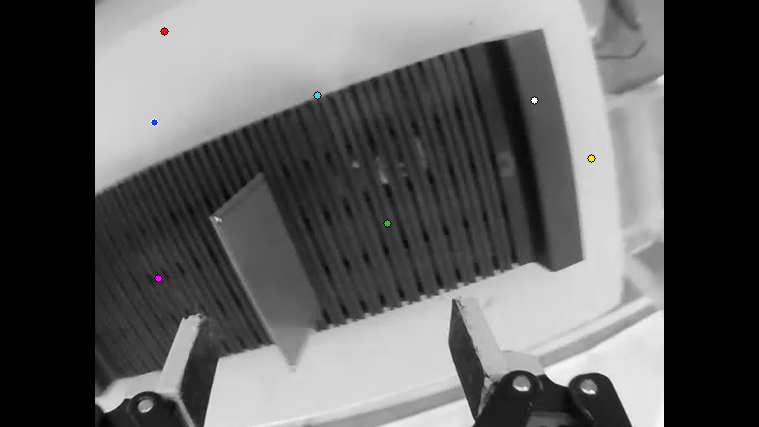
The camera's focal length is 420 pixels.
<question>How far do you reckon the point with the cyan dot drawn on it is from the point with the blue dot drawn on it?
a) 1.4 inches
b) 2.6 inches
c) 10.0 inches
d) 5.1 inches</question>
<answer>d</answer>
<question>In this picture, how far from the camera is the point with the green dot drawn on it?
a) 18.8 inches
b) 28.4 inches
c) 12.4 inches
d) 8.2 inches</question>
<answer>c</answer>
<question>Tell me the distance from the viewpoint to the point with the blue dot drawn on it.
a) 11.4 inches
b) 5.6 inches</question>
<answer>a</answer>
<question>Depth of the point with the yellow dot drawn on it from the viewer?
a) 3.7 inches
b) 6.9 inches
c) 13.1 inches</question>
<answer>c</answer>
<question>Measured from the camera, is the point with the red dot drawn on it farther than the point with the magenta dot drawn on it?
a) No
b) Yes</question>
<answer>a</answer>
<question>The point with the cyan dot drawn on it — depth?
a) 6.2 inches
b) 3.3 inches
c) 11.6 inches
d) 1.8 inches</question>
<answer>c</answer>
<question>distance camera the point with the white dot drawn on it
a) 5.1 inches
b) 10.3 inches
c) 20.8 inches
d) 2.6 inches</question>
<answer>b</answer>
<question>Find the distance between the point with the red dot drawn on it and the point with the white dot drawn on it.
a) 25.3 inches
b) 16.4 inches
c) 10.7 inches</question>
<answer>c</answer>
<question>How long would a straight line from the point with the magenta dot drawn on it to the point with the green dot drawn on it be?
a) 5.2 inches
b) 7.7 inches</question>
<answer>b</answer>
